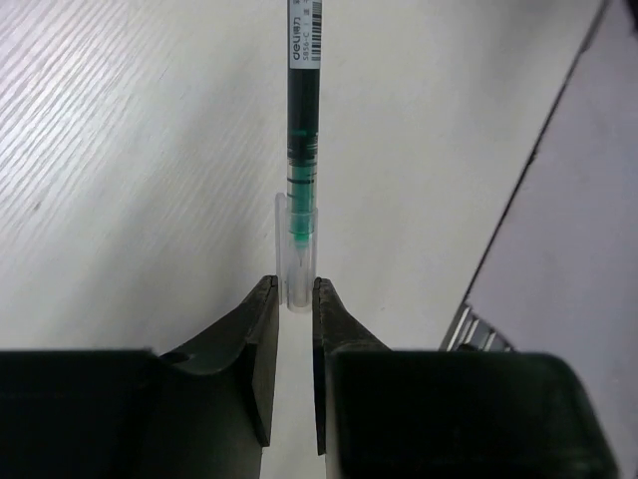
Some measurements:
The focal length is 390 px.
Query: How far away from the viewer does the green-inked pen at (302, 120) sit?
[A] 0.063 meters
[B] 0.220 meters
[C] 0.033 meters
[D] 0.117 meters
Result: D
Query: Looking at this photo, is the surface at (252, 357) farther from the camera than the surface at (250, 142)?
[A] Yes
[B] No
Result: B
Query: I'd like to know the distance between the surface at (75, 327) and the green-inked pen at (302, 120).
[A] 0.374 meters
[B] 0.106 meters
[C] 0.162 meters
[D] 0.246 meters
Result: C
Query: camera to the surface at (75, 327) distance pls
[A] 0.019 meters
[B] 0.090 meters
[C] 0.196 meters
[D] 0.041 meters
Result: C
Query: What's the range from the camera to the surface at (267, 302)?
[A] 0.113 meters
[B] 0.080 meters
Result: A
